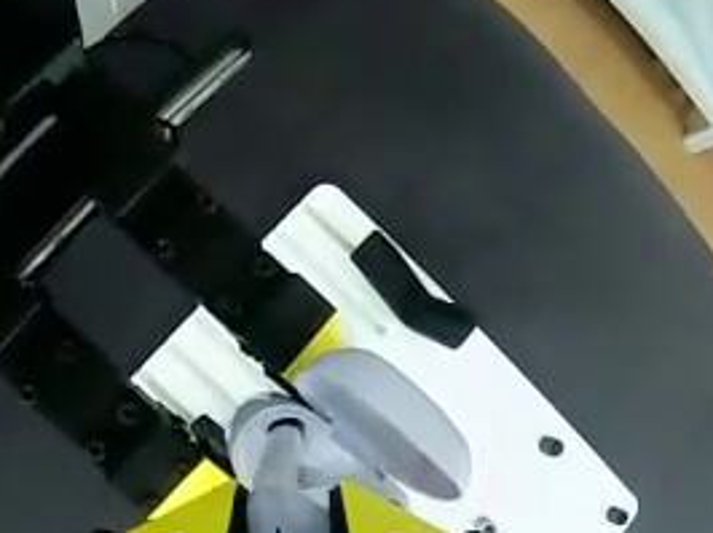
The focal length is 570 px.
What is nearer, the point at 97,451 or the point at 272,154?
the point at 97,451

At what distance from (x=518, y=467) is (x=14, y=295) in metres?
0.28

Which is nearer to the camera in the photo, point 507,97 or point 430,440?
point 430,440

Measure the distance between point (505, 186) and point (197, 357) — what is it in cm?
20.2

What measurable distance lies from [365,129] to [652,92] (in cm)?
137.0

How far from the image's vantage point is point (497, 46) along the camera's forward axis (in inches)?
13.67

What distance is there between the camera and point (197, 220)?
124mm

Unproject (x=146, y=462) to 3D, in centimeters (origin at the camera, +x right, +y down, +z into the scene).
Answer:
(-4.5, 4.3, 11.2)

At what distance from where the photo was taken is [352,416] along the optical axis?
11.9 centimetres

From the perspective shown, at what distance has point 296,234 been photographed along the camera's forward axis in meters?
0.29

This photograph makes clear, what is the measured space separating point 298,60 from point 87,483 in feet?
0.85

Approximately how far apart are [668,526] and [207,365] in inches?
13.53

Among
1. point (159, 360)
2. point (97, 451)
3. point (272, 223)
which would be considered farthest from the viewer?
point (272, 223)

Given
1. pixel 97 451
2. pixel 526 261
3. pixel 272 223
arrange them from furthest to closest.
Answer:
pixel 526 261 > pixel 272 223 > pixel 97 451

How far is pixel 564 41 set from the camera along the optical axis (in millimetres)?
1288

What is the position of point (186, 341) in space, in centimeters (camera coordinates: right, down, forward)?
(-8.3, 3.7, 26.9)

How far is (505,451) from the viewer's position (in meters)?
0.30

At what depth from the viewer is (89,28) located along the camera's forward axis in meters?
0.27

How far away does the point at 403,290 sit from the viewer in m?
0.28

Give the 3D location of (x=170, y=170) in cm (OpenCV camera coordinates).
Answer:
(-4.1, -2.2, 11.9)

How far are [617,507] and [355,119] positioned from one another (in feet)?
0.97

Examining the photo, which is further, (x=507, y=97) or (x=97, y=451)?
(x=507, y=97)

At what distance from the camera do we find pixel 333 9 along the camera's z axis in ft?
1.05
